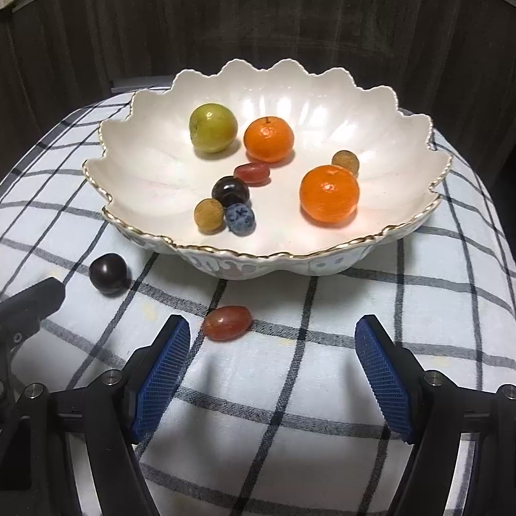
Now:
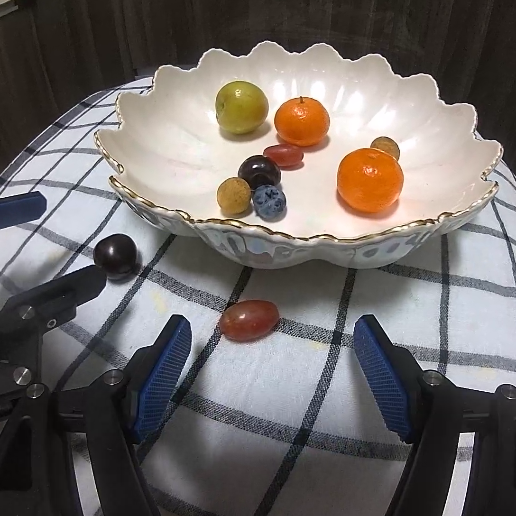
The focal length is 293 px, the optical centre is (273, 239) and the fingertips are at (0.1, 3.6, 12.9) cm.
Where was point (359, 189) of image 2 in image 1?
[319, 204]
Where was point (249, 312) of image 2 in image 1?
[226, 316]
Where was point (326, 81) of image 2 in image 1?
[292, 97]
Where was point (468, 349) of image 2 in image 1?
[422, 340]
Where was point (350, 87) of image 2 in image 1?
[314, 102]
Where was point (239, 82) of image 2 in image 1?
[210, 104]
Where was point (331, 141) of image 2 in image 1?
[296, 155]
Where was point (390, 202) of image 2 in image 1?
[347, 213]
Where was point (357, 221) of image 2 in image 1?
[319, 232]
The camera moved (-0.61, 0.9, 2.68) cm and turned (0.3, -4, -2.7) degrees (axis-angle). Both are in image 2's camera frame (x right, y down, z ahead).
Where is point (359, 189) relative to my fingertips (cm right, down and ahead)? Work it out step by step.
Same point in image 1: (319, 204)
Lens distortion: small
Without the rotation = (319, 204) rotated by (-0.3, 4, 2.7) degrees = (342, 208)
Shift in y = 208 − 189 = 19 px
Pixels from centre = 208 − 239 = -31 px
Depth = (focal length × move down − pixels from centre × move ahead) / shift = (293 × 0.9 − (-31) × 2.68) / 19 = (263.7 − (-83.08)) / 19 = 346.78 / 19 = 18.3 cm
Right of the camera ≈ 5.6 cm
Down from the camera ≈ -3.2 cm
Offset = (right, down, depth) − fingertips = (5.6, -3.2, 18.3) − (0.1, 3.6, 12.9) = (5.5, -6.8, 5.4) cm
Between the fingers? no
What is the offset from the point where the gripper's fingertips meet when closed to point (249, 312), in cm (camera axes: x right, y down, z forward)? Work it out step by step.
Same point in image 1: (226, 316)
Lens distortion: small
Without the rotation = (226, 316) rotated by (-0.3, 4, 2.7) degrees = (243, 315)
Shift in x = 243 − 249 = -6 px, too small to triangulate
Depth by eye ≈ 13.8 cm
Right of the camera = (x − centre x) × depth / focal length = (249 − 273) × 13.8 / 293 = -1.1 cm
Down from the camera = (y − centre y) × depth / focal length = (312 − 239) × 13.8 / 293 = 3.4 cm
Offset = (right, down, depth) − fingertips = (-1.1, 3.4, 13.8) − (0.1, 3.6, 12.9) = (-1.2, -0.2, 0.9) cm
Between the fingers? maybe
